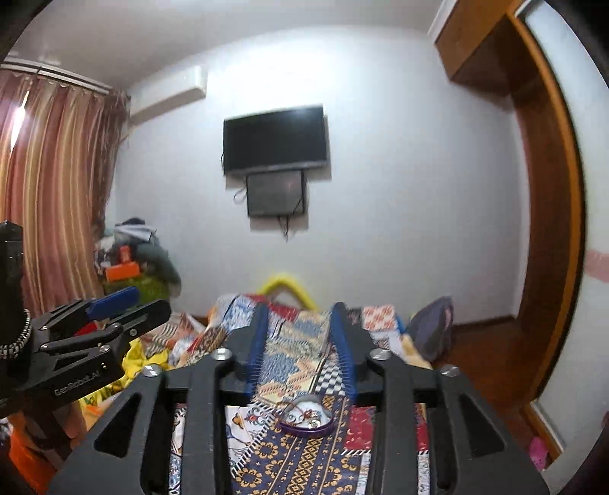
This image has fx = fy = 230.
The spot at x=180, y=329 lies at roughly 1.08 meters from the camera.
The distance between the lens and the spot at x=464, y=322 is 1.52 meters.
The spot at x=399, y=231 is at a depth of 1.50 meters.
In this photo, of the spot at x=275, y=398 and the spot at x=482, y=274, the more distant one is the spot at x=482, y=274.
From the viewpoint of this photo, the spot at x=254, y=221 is 1.66 meters away.
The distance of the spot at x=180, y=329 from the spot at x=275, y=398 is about 0.85 meters.
